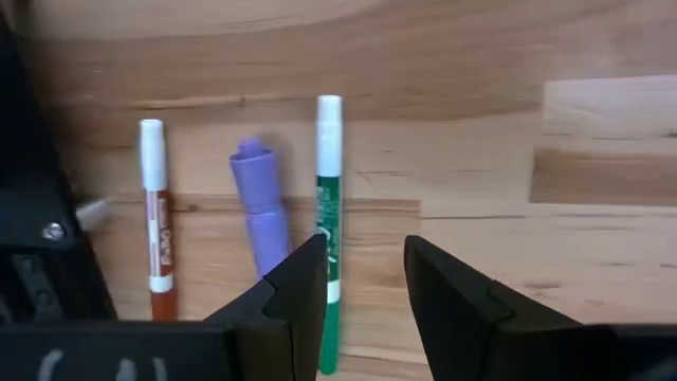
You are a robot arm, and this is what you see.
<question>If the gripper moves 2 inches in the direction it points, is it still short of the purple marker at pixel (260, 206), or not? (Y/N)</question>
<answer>N.</answer>
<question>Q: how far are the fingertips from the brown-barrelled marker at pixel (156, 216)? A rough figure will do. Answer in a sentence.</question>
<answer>The straight-line distance between the gripper tips and the brown-barrelled marker at pixel (156, 216) is 4 inches.</answer>
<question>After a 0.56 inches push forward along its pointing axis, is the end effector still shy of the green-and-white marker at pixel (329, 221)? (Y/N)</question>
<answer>Y.</answer>
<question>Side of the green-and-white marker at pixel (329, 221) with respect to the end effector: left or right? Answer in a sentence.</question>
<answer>To line up with the green-and-white marker at pixel (329, 221), the gripper must shift left.</answer>
